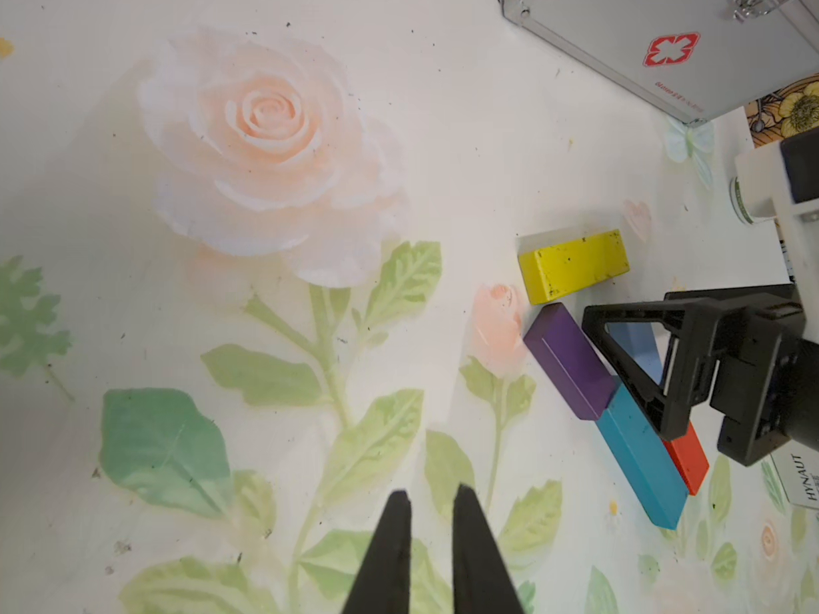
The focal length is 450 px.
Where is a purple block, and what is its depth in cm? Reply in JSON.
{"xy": [564, 352], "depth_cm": 25.4}
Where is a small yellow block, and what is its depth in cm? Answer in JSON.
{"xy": [564, 269], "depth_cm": 26.9}
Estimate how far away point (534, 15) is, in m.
0.31
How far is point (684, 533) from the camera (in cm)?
30.7
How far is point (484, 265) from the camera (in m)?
0.25
